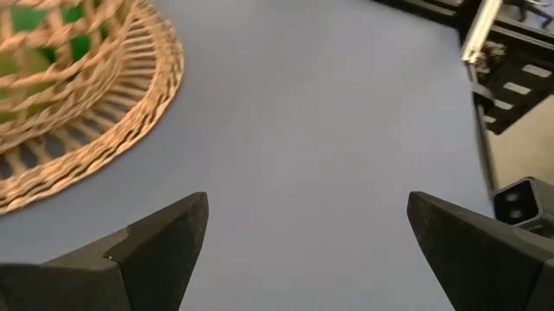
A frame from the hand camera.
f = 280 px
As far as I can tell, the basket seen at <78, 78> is 198 millimeters from the camera.
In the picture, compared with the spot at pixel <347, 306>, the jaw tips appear higher.
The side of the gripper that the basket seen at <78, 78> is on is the left.
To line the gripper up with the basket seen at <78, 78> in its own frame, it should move 154 millimeters to the left and 41 millimeters up.
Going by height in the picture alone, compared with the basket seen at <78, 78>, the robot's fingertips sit lower.
